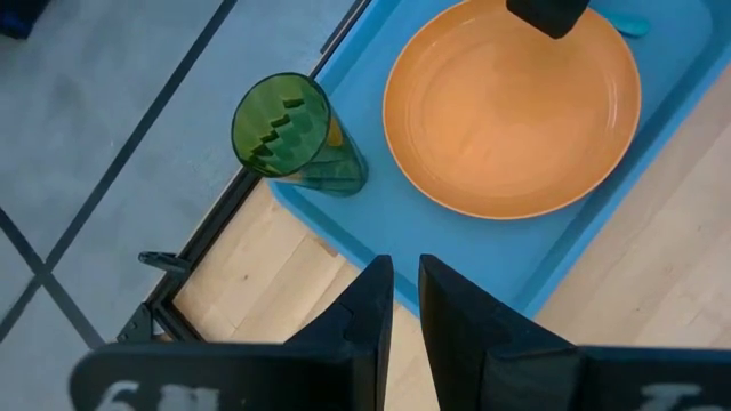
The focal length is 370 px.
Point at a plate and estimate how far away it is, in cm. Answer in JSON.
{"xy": [511, 102], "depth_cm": 39.7}
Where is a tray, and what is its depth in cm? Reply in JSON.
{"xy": [516, 256], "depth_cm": 37.8}
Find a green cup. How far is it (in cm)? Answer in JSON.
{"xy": [295, 147], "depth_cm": 36.5}
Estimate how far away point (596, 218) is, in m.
0.348
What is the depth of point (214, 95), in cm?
165.3
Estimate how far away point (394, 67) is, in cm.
41.2
